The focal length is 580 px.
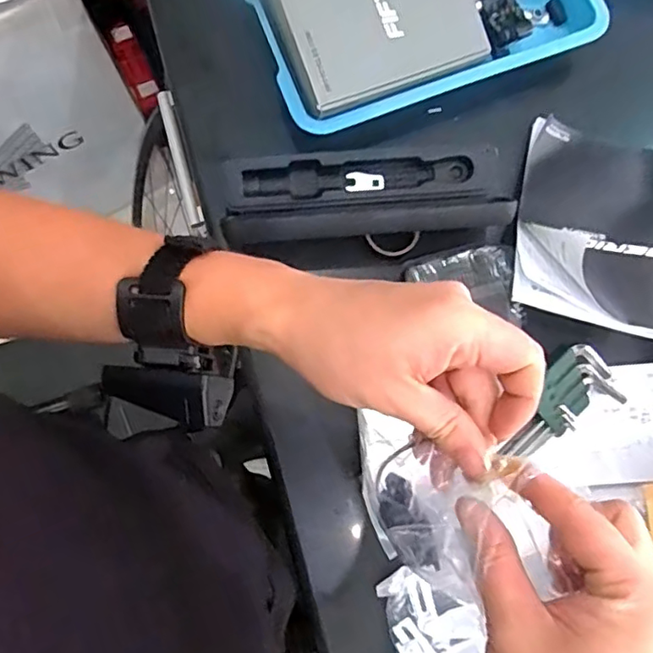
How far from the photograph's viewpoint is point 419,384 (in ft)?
0.91

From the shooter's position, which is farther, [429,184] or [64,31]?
[64,31]

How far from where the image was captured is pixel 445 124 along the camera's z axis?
0.60 metres

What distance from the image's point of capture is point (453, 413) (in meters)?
0.28

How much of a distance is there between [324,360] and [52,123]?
3.319 feet

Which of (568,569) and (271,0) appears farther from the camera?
(271,0)

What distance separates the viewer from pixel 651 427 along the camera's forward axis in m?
0.51

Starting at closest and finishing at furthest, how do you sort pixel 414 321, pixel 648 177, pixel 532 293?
1. pixel 414 321
2. pixel 532 293
3. pixel 648 177

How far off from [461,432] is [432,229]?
0.885ft

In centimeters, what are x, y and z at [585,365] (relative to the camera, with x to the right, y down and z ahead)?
(22.4, 3.4, 50.8)

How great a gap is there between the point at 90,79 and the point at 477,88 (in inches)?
29.02

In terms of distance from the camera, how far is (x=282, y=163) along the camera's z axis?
0.54 meters

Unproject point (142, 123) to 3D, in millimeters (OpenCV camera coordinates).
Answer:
(-380, -419, 1179)

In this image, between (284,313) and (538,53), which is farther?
(538,53)

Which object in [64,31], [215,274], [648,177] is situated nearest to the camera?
[215,274]

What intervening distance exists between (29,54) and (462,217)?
77.1 cm

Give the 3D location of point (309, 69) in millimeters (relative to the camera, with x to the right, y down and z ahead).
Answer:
(-16, -233, 524)

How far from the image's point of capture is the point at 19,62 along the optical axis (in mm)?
890

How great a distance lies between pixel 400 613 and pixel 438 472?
0.855 ft

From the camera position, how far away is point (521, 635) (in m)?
0.23

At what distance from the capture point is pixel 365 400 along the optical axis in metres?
0.28

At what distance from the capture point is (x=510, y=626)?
23.2 centimetres

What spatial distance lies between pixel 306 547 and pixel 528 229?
348mm
